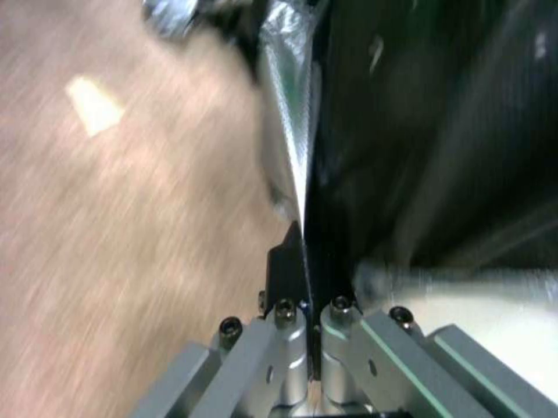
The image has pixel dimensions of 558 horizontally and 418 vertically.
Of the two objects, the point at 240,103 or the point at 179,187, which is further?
the point at 240,103

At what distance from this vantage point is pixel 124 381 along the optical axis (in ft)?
0.744

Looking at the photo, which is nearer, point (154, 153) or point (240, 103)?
point (154, 153)

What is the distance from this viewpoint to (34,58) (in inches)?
10.54

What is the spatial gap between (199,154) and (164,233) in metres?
0.100

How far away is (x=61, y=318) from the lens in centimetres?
21.7

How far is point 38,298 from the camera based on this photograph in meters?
0.213

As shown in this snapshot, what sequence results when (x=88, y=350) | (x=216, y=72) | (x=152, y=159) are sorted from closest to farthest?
(x=88, y=350) < (x=152, y=159) < (x=216, y=72)

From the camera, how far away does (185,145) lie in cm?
35.1

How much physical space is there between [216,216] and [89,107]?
0.157 meters

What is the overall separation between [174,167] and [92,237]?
106 mm

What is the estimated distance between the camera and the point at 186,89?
0.384 meters

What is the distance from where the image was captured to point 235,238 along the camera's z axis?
348 millimetres

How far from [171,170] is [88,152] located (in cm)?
8.1

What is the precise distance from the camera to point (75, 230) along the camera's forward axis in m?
0.244

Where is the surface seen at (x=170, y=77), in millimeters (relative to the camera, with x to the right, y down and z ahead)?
(-145, -135, 375)

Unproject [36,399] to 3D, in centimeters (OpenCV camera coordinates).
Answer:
(-16.7, 9.7, 19.3)
